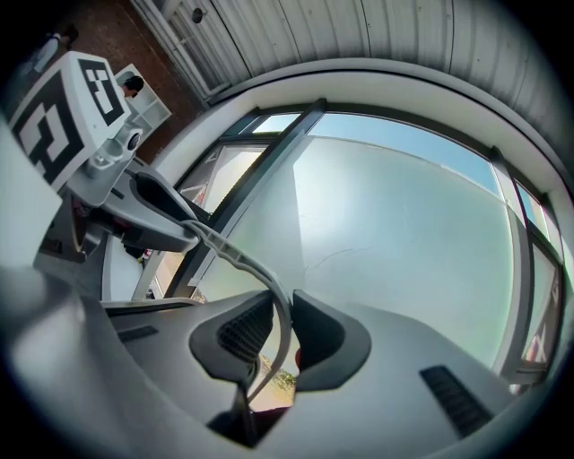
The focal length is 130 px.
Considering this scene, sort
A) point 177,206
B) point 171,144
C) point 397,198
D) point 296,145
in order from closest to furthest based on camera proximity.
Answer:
point 177,206 → point 397,198 → point 296,145 → point 171,144

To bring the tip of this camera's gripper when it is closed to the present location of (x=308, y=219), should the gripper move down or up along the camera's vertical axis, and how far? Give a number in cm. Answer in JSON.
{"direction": "up", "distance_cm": 8.2}

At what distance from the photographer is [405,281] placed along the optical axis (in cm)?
38.3

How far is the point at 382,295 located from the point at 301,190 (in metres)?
0.60

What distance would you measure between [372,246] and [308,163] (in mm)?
602

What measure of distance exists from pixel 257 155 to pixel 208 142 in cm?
70.1

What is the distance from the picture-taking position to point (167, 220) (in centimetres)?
10.3

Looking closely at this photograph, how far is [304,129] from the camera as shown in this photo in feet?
3.10

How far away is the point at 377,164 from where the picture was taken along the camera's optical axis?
0.64 m

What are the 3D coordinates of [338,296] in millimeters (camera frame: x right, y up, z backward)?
(193, -261, -445)

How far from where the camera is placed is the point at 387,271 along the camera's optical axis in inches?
16.69

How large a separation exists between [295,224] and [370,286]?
0.41 m

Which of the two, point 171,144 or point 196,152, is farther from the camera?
point 171,144

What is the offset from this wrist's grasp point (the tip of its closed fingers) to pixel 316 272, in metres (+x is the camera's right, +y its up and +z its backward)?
(0.127, -0.132, -0.405)

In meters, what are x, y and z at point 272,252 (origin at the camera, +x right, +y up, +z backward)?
(-0.062, -0.123, -0.608)

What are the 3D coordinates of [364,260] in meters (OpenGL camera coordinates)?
(0.304, -0.136, -0.471)

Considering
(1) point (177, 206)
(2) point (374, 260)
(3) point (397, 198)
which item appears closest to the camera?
(1) point (177, 206)

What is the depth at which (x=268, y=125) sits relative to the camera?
1.35 metres

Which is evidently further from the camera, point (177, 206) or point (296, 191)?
point (296, 191)

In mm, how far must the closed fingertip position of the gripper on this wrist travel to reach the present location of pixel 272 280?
9

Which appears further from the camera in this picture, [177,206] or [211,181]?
[211,181]

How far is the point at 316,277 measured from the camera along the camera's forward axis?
50.1 centimetres

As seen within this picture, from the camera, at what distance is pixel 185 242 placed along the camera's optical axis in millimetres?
115

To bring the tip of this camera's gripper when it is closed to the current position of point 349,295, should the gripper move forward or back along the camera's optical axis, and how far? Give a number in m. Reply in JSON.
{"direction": "forward", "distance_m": 0.328}

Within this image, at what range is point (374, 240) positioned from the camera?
0.49 m

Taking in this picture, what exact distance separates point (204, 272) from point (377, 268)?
0.84 m

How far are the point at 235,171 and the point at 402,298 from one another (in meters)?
1.42
